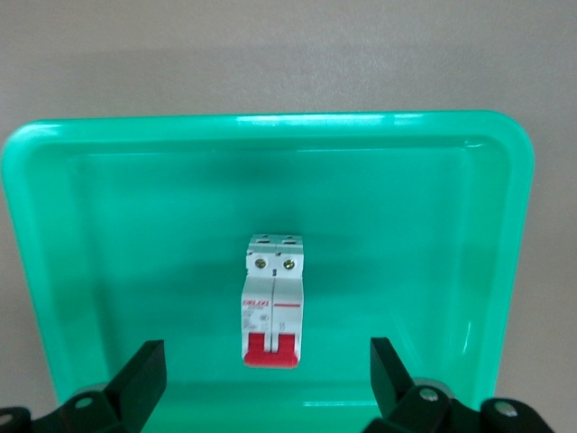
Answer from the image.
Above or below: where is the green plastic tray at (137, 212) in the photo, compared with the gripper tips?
above
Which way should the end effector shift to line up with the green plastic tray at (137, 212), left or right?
left
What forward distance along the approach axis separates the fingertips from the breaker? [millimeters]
about 35mm
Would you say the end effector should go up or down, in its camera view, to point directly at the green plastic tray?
up
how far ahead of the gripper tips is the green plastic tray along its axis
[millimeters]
about 95mm
